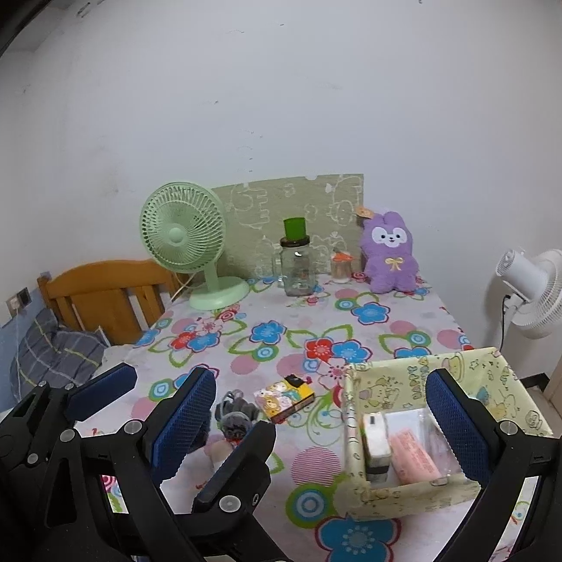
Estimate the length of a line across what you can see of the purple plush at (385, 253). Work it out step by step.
Physical size ≈ 12.1 cm
Opposite edges: (365, 256), (412, 250)
Size in the image = sqrt((412 - 365)^2 + (256 - 250)^2) = 47 px
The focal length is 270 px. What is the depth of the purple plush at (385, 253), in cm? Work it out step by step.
Depth = focal length * physical size / size in the image = 270 * 12.1 / 47 = 69.5 cm
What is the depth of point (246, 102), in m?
0.56
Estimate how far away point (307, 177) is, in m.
0.67
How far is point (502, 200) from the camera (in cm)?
66.1
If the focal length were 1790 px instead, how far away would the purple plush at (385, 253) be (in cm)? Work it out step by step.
Depth = focal length * physical size / size in the image = 1790 * 12.1 / 47 = 460.8 cm
